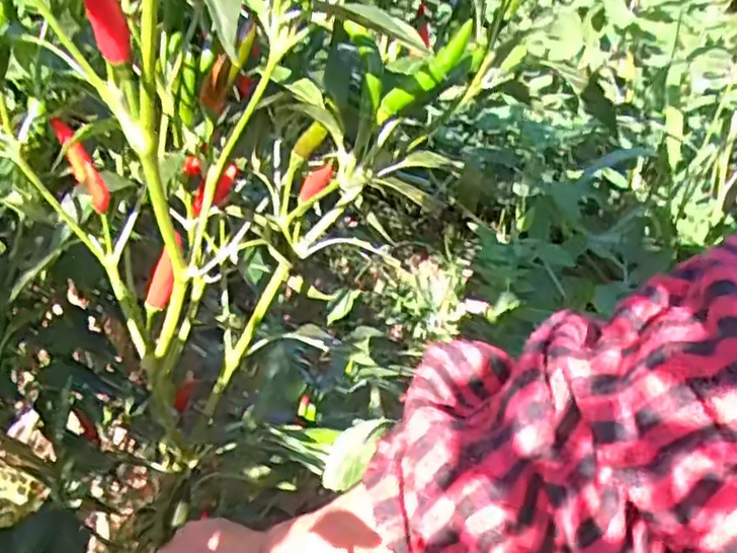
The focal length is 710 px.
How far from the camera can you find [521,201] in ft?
2.914

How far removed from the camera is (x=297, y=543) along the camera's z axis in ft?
1.135

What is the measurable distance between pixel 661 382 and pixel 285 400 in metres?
0.224

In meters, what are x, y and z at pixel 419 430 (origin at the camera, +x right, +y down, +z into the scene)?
(0.021, 0.064, 0.298)

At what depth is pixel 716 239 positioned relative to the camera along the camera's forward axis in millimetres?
970

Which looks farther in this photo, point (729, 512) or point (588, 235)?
point (588, 235)

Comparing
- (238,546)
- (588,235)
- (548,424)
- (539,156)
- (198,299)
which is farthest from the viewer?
(539,156)

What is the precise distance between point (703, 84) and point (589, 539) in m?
0.881

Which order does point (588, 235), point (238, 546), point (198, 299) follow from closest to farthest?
point (238, 546) < point (198, 299) < point (588, 235)

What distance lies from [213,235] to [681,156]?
0.698 metres

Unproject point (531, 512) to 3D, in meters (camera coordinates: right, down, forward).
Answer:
(0.063, 0.090, 0.273)

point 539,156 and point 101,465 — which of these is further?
point 539,156

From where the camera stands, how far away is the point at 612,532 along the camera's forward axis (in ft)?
0.836

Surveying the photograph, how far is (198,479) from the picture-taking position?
42.3 cm

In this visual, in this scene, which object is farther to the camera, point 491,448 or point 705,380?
point 491,448

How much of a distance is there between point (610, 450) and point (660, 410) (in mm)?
24

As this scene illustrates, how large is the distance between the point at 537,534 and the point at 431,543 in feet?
0.137

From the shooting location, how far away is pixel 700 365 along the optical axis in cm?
23.7

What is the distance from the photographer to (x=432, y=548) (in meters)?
0.286

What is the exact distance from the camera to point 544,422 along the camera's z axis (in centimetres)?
26.4

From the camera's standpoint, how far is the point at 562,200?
2.967 ft

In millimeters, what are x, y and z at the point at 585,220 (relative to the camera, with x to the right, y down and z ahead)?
(284, -73, 933)

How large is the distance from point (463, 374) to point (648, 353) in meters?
0.100
